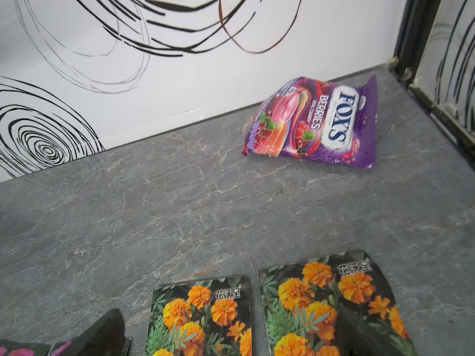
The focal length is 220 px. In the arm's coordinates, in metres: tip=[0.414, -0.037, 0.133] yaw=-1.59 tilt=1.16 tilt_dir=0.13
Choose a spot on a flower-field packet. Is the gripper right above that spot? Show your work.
Flower-field packet: at (199, 337)
Spot straight below the gripper: (277, 350)
Offset right in the image ≈ -0.074 m
Offset up in the image ≈ 0.011 m
Image right, in the arm's axes = (cos(yaw), sin(yaw)) = (cos(-1.59), sin(-1.59)) = (-0.019, -1.000)
Image up, in the arm's axes = (-sin(yaw), cos(yaw)) = (1.000, -0.019)
Move = offset right × image right + offset up × image up = -0.074 × (-0.019, -1.000) + 0.011 × (1.000, -0.019) = (0.012, 0.074) m
Goal = tip + move = (0.414, -0.037) + (0.012, 0.074) = (0.426, 0.037) m
Length of the move = √(0.012² + 0.074²) = 0.075 m
Lined up (within 0.02 m)? 0.075 ≥ 0.02, so no
